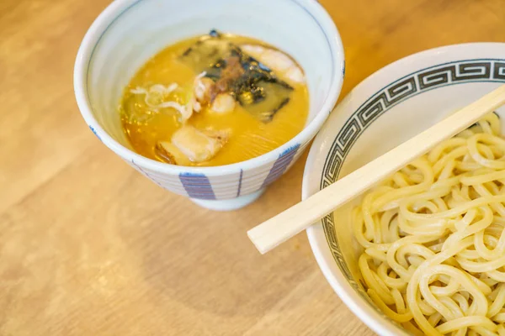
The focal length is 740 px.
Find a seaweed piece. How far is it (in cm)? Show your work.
Pixel: (238, 76)
Edges: (194, 44), (284, 106)
Span in the image = √((284 - 194)² + (106 - 44)²) = 109 px
True span ≈ 5.8 cm
Depth = focal length × true span / span in the image = 740 × 5.8 / 109 = 39.4 cm
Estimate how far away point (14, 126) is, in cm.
43.1
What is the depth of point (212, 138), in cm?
36.8
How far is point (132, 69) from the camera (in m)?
0.395
